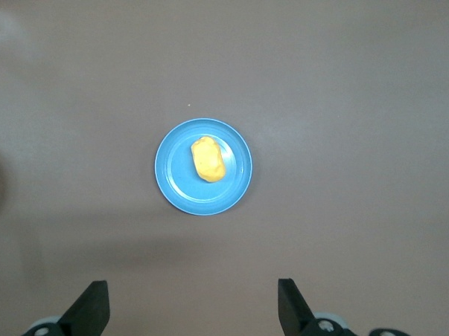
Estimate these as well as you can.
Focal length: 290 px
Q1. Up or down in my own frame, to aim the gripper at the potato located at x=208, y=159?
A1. up

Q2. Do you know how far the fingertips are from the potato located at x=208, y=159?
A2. ~41.4 centimeters

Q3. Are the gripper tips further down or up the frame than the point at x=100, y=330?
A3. up

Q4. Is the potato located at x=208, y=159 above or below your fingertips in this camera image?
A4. above

